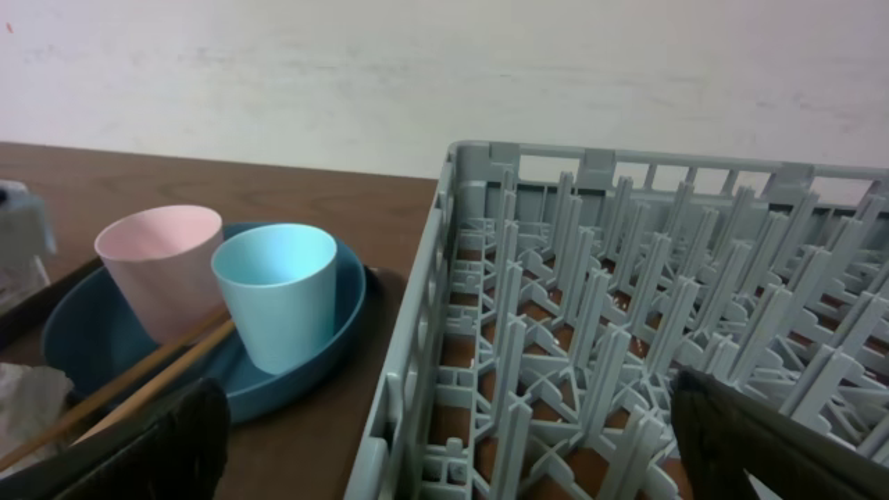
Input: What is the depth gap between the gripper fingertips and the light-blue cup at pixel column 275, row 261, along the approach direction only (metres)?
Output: approximately 0.209 m
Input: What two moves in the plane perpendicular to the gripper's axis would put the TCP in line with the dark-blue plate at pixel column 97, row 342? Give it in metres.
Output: left: 0.235 m; down: 0.114 m
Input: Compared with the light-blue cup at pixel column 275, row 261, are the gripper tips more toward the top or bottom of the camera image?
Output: bottom
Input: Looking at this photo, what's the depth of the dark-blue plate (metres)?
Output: approximately 0.305 m
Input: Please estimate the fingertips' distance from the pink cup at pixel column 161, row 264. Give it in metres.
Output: approximately 0.253 m
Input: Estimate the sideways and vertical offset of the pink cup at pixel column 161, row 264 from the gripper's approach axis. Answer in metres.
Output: left: 0.174 m; down: 0.054 m
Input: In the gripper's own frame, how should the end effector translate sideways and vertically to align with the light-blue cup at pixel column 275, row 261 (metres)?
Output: left: 0.116 m; down: 0.068 m
